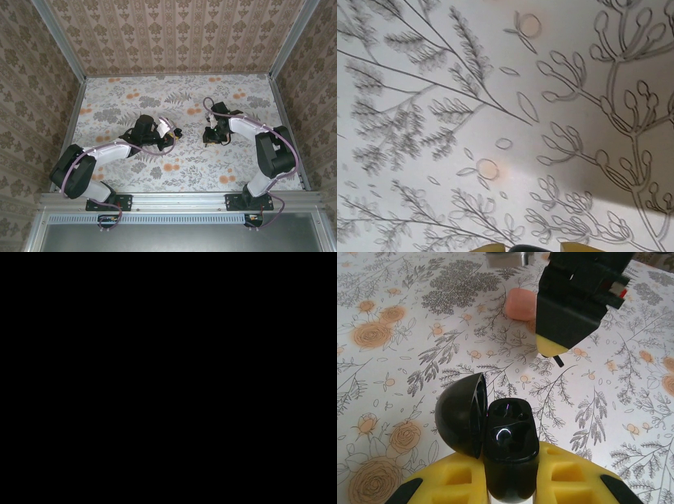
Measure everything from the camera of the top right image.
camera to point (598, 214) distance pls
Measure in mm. 108 millimeters.
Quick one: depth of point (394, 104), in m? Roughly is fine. 0.13 meters.
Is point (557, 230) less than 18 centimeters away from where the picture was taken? Yes.
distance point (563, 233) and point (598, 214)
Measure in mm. 17 millimeters.
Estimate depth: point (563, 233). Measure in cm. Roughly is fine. 12 centimeters.
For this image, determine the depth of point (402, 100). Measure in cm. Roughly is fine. 13 centimeters.
